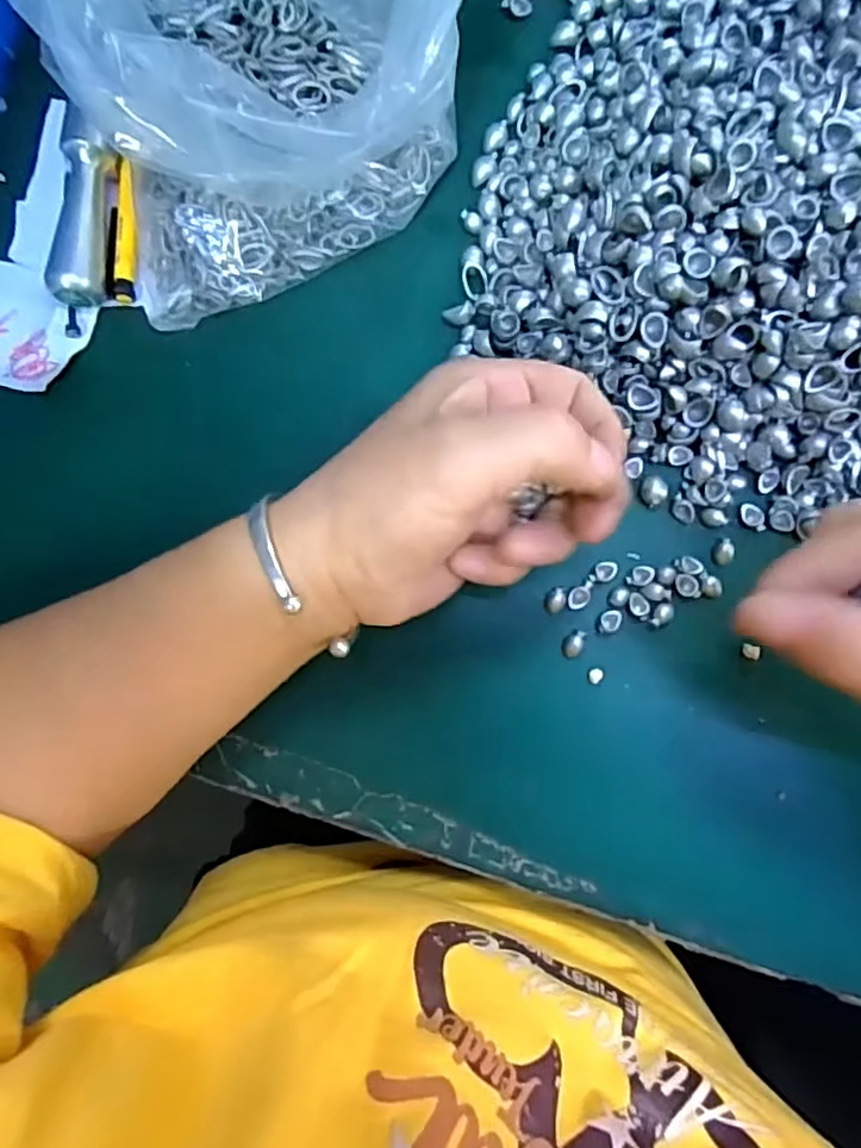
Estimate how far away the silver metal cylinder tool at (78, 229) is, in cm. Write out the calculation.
Opposite edges: (82, 126), (76, 310)
Real span parallel to the image plane ≈ 7.6 cm
Span in pixels = √((82 - 76)² + (310 - 126)²) = 184 px
Focal length ≈ 680 px
Depth = focal length × real span / span in pixels = 680 × 7.6 / 184 = 28.1 cm
